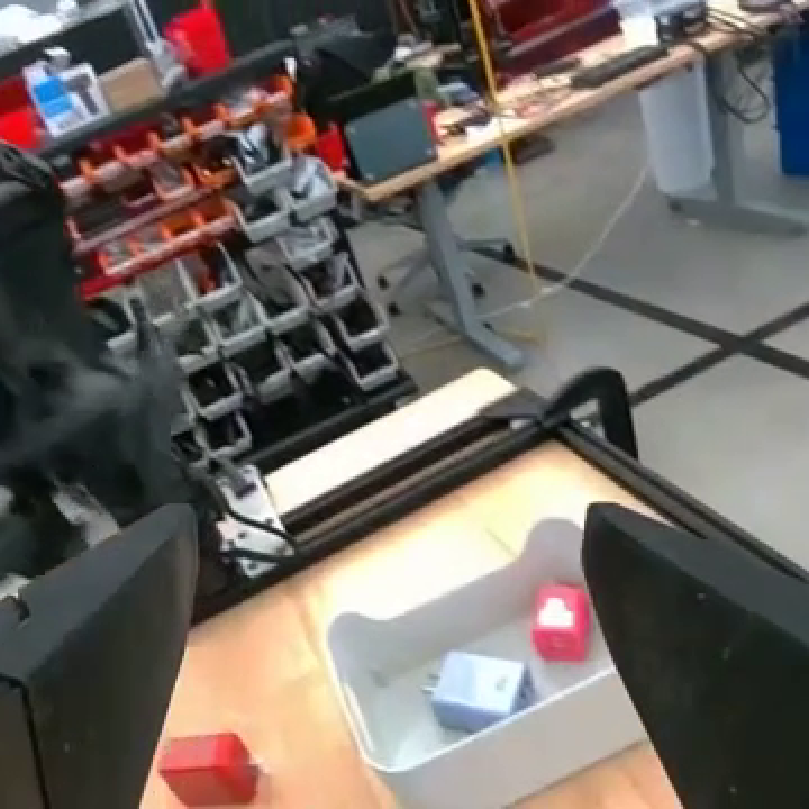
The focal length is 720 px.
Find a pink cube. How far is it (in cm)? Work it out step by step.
Pixel: (562, 605)
Edges: (560, 585), (560, 661)
Apparent size = 661 - 585 = 76 px
Physical size: about 5.2 cm
Distance = focal length * physical size / apparent size = 720 * 5.2 / 76 = 49.3 cm
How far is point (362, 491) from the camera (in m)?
0.74
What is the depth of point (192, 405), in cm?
232.4
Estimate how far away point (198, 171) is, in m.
2.10
